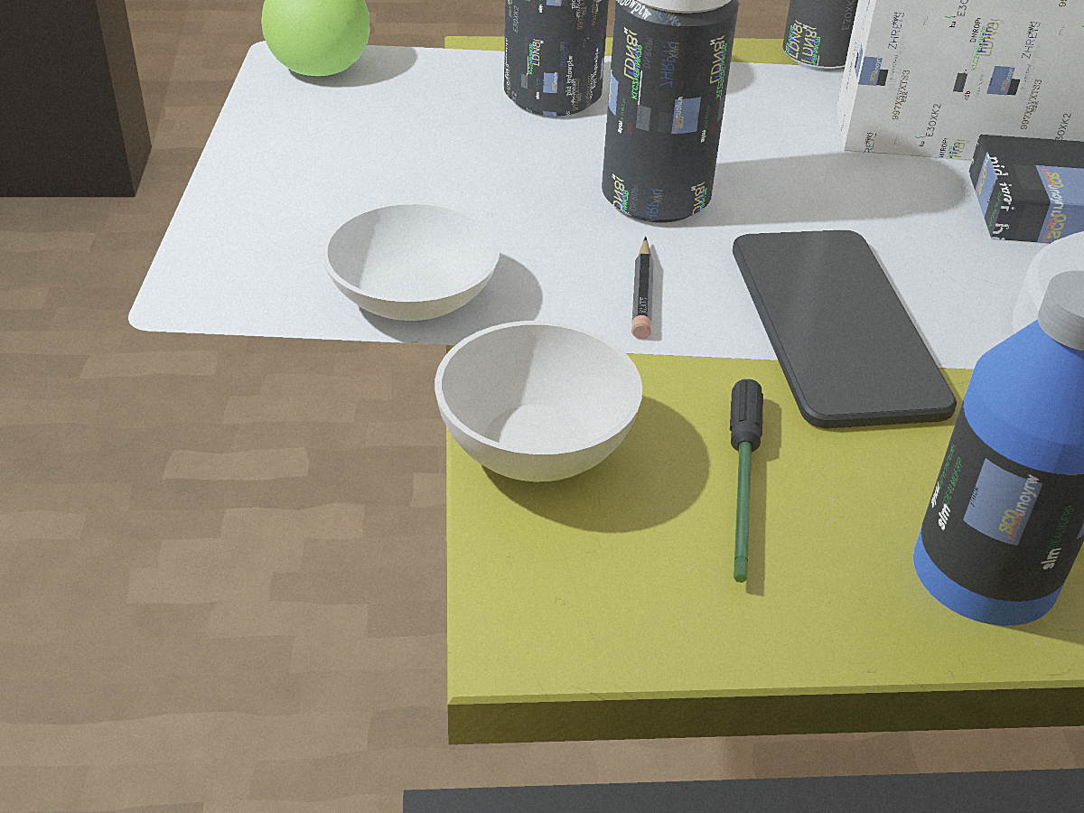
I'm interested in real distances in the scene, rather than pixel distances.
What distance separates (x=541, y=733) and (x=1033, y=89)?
1.655ft

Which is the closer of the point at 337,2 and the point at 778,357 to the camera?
the point at 778,357

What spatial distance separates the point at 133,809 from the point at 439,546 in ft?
1.676

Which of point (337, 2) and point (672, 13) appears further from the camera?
point (337, 2)

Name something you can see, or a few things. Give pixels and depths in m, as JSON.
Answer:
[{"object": "screwdriver", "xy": [744, 444], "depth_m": 0.573}, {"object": "pencil", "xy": [642, 293], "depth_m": 0.659}]

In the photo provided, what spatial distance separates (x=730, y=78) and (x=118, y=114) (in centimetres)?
164.9

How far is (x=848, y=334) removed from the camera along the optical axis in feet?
2.100

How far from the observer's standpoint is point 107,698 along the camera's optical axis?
152.2 cm

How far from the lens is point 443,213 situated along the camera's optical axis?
2.228 ft

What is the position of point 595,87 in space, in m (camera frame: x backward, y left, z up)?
(-0.812, -0.034, 0.203)

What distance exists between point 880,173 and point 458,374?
1.111 feet

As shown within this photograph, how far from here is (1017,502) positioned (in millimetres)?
471

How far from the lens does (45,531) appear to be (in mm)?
1721

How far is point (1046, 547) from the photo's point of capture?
0.482 meters

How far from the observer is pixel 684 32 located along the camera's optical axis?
0.645 meters

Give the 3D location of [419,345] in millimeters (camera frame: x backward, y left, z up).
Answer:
(-2052, 196, 98)

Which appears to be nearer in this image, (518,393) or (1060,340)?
(1060,340)

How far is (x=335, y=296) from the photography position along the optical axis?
66.3 centimetres
